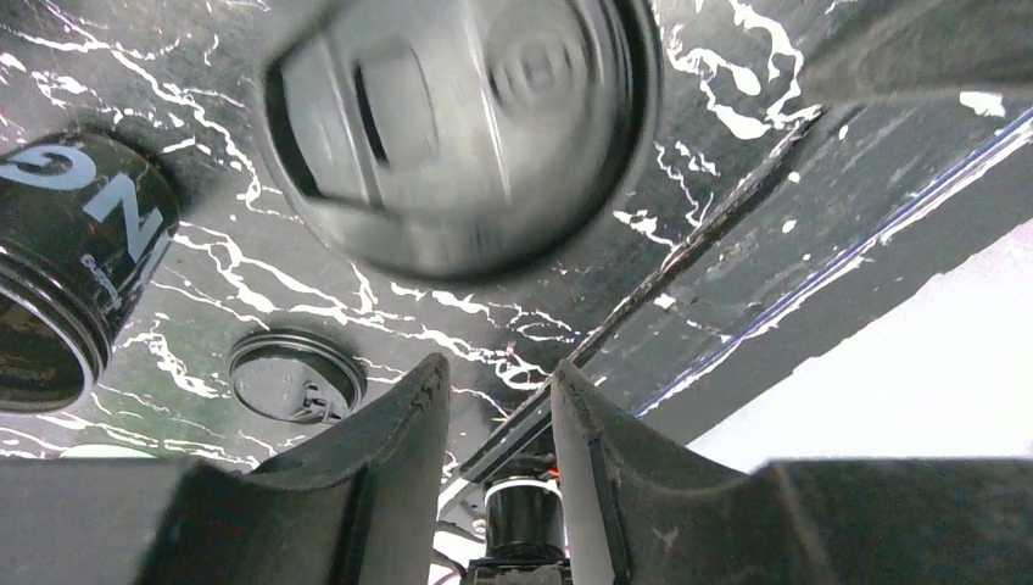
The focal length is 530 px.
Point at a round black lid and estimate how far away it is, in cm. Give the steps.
Position in the image: (457, 121)
Edges: (260, 140), (651, 140)
Size in the image = 651 - 260 = 391 px
Actual size ≈ 17.8 cm
Distance = focal length × actual size / size in the image = 530 × 17.8 / 391 = 24.1 cm
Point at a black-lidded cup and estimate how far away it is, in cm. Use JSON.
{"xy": [88, 198], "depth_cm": 20.2}
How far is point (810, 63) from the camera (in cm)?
21.4
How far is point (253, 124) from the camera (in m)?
0.235
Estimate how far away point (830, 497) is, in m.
0.032
